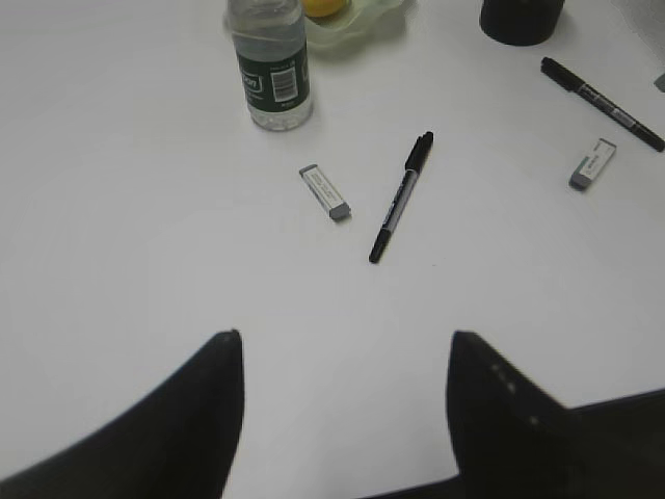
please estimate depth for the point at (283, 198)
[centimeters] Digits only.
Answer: 42.5
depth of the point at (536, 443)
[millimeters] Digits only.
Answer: 74
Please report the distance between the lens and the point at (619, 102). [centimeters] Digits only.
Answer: 47.4
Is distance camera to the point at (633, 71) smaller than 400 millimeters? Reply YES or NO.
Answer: NO.
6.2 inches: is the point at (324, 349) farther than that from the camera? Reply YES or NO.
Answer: YES.
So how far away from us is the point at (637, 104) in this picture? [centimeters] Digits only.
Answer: 47.2
